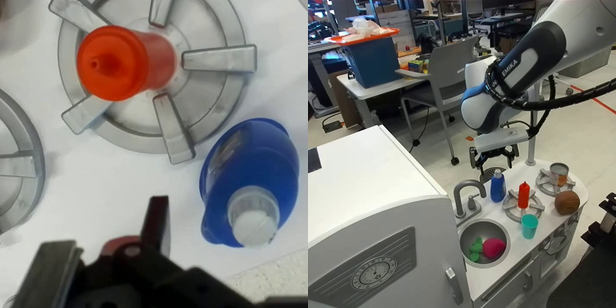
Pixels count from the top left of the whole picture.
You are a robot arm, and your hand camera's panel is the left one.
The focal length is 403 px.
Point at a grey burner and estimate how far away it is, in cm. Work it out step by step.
Position in the image: (219, 58)
Opposite edges: (59, 66), (256, 66)
Size in the image = 256 - 59 = 197 px
True size ≈ 13.5 cm
Distance = focal length × true size / size in the image = 403 × 13.5 / 197 = 27.6 cm
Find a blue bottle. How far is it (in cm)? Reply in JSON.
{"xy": [254, 176], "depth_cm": 20.1}
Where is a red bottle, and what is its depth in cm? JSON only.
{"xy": [120, 63], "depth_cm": 18.7}
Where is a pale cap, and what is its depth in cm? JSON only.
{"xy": [254, 222], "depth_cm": 17.2}
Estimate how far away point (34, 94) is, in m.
0.29
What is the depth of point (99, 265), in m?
0.12
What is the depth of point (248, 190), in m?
0.19
